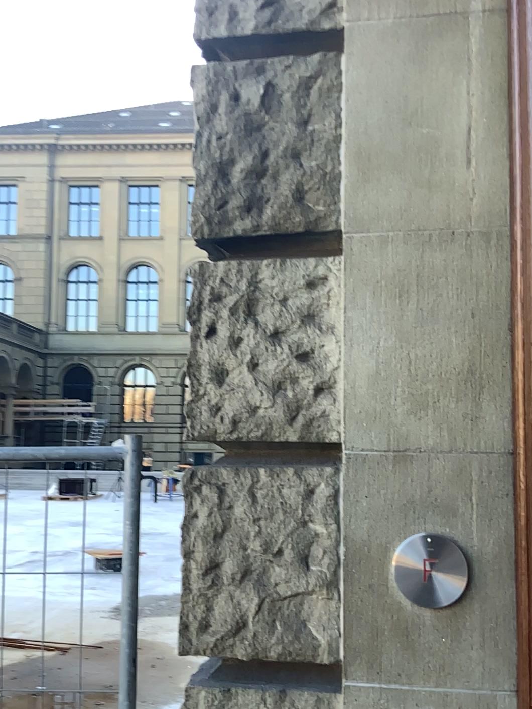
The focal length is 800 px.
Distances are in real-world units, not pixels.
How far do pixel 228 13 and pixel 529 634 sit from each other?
1.65 metres

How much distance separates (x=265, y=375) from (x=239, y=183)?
0.48 metres

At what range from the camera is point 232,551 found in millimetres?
1877

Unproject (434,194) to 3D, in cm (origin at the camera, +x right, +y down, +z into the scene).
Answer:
(39, -37, 184)

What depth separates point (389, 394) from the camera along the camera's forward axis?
71.1 inches

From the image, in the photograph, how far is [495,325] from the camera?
1.79 m

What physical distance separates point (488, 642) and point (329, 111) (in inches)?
50.9

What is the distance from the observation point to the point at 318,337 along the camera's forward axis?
190cm

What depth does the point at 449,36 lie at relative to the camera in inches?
74.0

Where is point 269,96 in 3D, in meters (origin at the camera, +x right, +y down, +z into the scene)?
(0.01, -0.64, 2.02)

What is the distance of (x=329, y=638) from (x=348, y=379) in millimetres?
603

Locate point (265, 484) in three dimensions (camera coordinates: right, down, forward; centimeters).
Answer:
(0, 31, 188)

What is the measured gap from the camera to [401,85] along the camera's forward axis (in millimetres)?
1885

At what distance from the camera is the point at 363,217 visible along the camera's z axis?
1867mm

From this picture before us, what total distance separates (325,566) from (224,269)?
2.48 ft

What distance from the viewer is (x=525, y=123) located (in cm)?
168

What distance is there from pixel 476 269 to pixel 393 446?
0.44 m

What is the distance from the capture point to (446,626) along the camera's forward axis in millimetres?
1719
